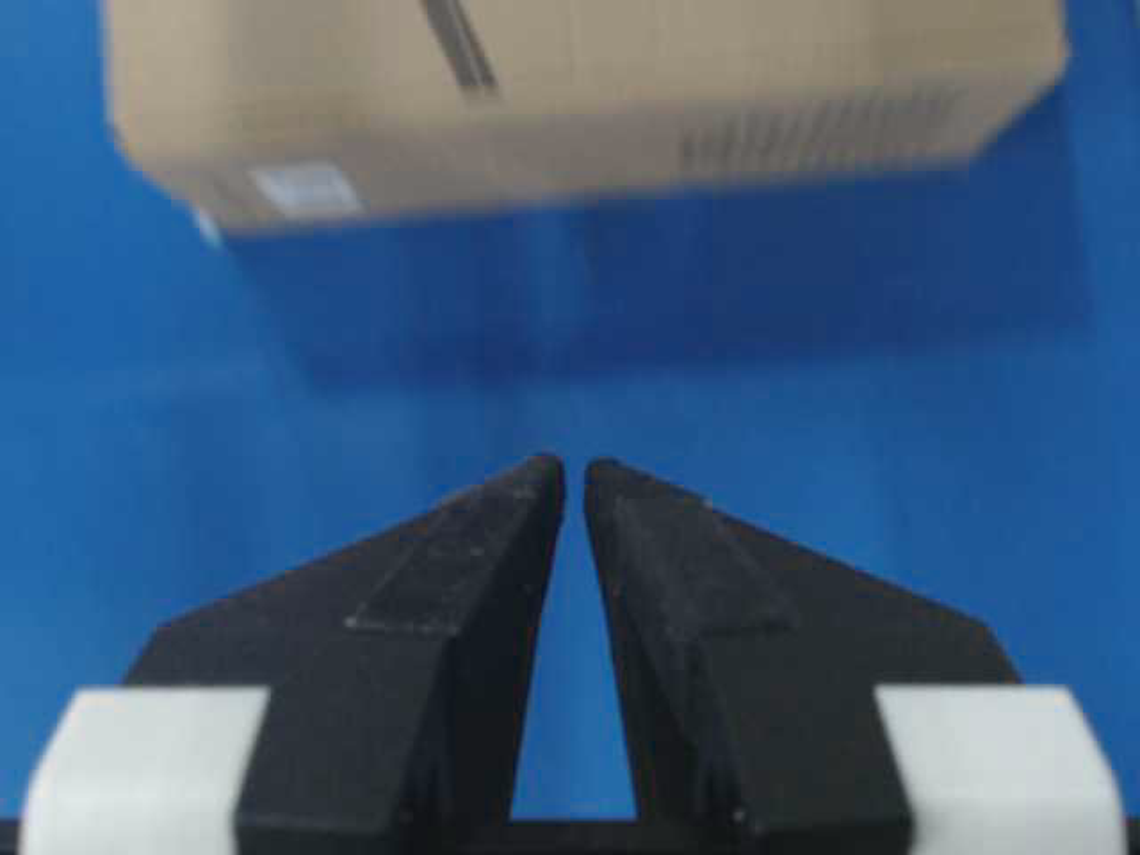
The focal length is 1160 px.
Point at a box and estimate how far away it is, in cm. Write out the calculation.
Pixel: (570, 98)
Opposite edges: (113, 115), (1016, 115)
Size in pixels = 1016 − 113 = 903 px
Actual size ≈ 20.6 cm
Depth = focal length × actual size ÷ size in pixels = 1160 × 20.6 ÷ 903 = 26.5 cm
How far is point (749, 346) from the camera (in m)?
0.307
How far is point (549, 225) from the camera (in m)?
0.311
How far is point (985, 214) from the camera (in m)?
0.306
